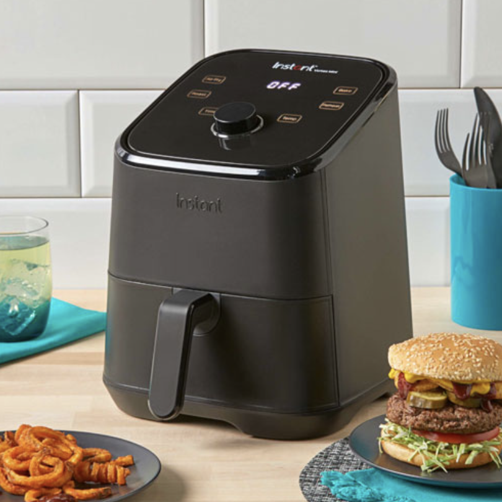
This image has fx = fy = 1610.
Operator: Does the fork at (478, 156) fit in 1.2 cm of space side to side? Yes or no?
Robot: no
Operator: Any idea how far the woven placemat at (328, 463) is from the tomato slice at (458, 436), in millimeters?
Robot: approximately 94 mm
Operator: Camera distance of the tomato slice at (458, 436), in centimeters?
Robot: approximately 112.0 cm
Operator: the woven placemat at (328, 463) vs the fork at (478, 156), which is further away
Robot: the fork
